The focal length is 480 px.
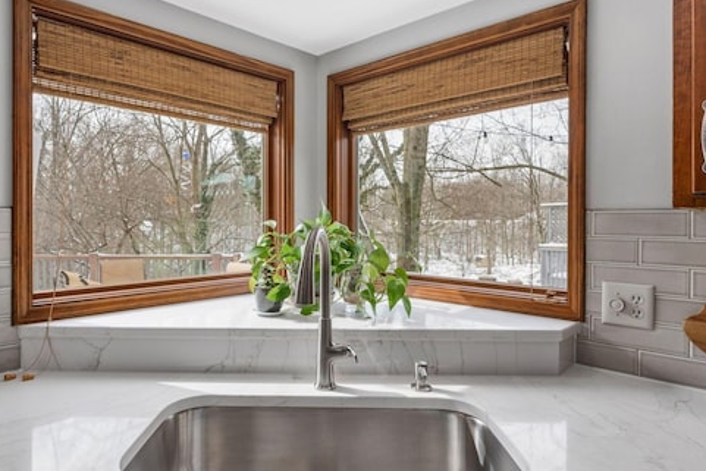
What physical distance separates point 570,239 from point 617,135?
329mm

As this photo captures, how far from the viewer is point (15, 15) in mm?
1301

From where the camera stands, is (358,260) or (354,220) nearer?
(358,260)

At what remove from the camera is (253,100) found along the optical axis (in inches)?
77.8

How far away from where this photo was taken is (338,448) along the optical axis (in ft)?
3.99

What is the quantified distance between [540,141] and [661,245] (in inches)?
19.8

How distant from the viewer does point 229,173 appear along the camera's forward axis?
2.02m

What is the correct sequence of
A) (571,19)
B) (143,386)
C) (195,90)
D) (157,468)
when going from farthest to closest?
(195,90) → (571,19) → (143,386) → (157,468)

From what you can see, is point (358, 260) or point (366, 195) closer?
point (358, 260)

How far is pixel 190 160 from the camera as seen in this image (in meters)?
1.87

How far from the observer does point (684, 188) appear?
0.99 metres

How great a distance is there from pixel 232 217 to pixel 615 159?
1408 mm

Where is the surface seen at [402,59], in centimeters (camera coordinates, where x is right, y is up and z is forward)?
(19, 69, 188)

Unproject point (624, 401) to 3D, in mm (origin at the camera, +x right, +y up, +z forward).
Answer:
(655, -401, 1227)

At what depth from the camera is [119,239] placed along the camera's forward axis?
5.47ft

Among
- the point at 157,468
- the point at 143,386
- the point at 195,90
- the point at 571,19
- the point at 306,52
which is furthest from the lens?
the point at 306,52

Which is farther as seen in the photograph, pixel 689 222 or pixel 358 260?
pixel 358 260

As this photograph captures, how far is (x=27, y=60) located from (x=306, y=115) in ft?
3.65

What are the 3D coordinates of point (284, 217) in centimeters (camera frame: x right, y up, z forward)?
(-31, 8, 211)

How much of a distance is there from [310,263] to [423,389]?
0.44 m

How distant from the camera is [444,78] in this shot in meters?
1.80

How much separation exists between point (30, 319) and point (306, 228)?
2.87 feet

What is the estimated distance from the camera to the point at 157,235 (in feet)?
5.82
